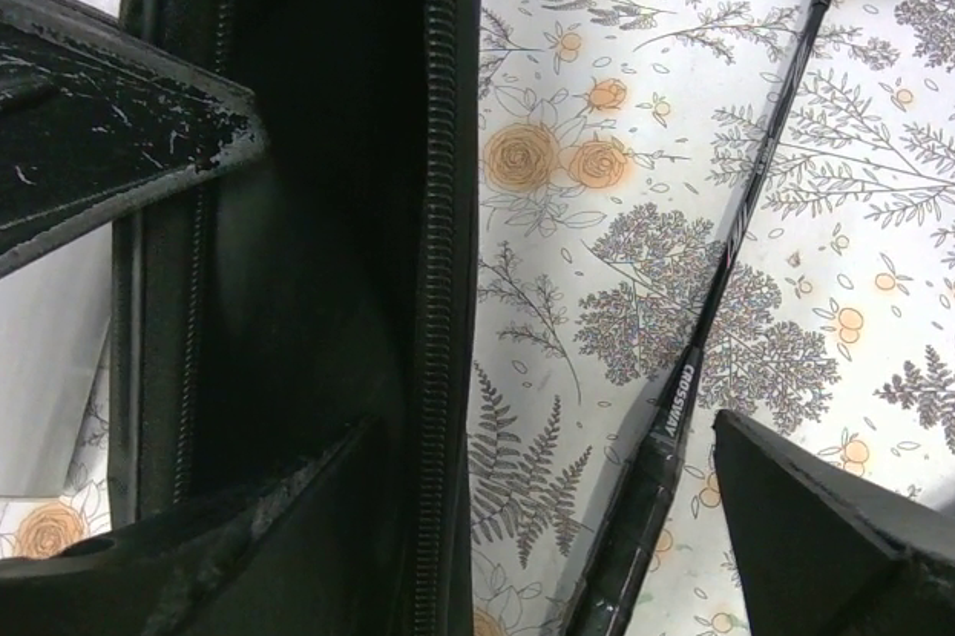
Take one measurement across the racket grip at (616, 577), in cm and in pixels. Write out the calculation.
Physical span ≈ 2.3 cm
Opposite edges: (586, 566), (641, 586)
Apparent span = √((641 - 586)² + (586 - 566)²) = 59 px
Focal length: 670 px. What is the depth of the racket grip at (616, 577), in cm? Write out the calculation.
Distance = focal length · physical span / apparent span = 670 · 2.3 / 59 = 26.1 cm
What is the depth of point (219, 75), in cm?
12.8
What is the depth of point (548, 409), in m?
0.31
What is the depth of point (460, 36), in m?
0.11
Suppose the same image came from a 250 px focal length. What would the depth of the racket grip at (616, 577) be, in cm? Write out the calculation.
Distance = focal length · physical span / apparent span = 250 · 2.3 / 59 = 9.7 cm
